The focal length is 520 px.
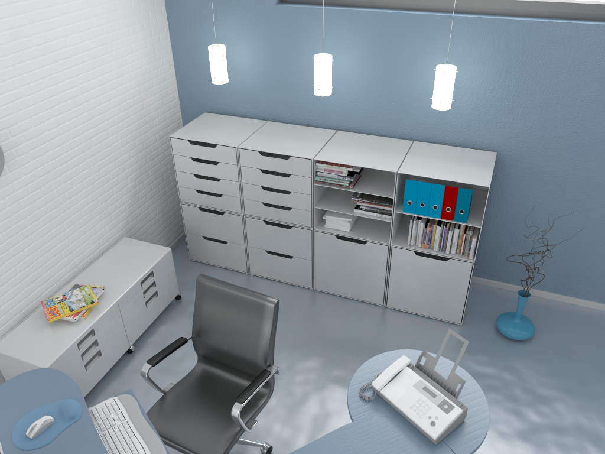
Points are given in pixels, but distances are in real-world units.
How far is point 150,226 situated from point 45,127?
1364mm

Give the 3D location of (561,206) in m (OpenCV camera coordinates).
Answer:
(1.80, -0.14, 3.64)

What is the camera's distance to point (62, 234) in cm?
345

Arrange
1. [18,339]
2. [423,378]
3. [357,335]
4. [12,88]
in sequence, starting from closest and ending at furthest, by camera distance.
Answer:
[423,378] < [12,88] < [18,339] < [357,335]

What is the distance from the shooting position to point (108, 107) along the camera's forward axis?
3.62 m

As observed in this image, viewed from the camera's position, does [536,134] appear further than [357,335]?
No

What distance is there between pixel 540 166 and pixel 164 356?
2.70 metres

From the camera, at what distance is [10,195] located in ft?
9.88

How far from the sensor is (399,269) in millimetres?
3748

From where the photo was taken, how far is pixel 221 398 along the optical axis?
2.78 metres

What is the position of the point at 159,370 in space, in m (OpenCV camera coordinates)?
(-0.95, 0.96, 3.49)

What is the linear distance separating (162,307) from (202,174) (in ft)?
3.39

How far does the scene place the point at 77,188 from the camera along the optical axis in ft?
11.5

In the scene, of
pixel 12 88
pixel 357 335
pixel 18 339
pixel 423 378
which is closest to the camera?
pixel 423 378

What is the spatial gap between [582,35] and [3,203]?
11.4 ft

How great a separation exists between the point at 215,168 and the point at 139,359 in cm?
145

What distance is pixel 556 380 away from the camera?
3.37m

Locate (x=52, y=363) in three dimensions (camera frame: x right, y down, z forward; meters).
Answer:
(-1.40, 0.76, 2.93)

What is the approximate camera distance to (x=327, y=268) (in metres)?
3.99

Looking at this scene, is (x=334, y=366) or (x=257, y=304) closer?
(x=257, y=304)

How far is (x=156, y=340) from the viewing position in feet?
12.2

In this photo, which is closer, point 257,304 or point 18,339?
point 257,304

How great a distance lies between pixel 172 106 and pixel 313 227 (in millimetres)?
1588
